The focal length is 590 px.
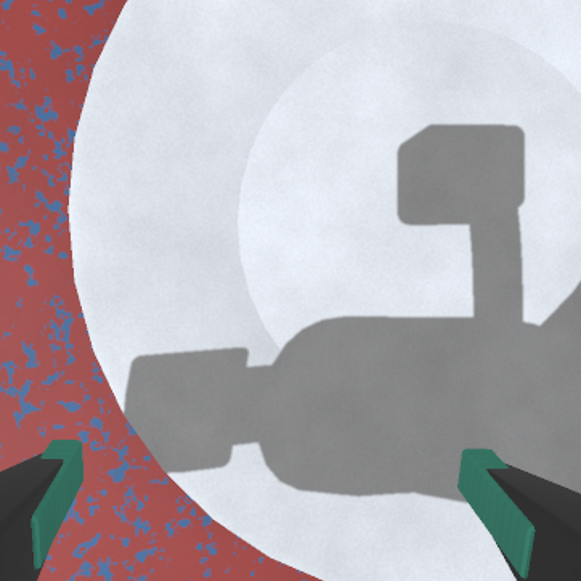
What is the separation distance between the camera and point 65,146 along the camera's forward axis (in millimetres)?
180

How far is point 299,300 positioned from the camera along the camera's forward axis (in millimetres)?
188

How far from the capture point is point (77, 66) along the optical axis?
0.181m

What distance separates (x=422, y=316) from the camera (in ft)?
0.643

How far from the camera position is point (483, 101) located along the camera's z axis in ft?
0.664

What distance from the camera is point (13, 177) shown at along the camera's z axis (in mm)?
176

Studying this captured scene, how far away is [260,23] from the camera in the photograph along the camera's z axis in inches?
7.18

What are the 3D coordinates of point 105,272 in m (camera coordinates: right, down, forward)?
(-0.053, -0.005, 0.163)

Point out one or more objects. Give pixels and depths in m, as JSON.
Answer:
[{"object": "plate", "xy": [397, 212], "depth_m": 0.195}]

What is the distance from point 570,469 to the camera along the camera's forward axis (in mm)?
195
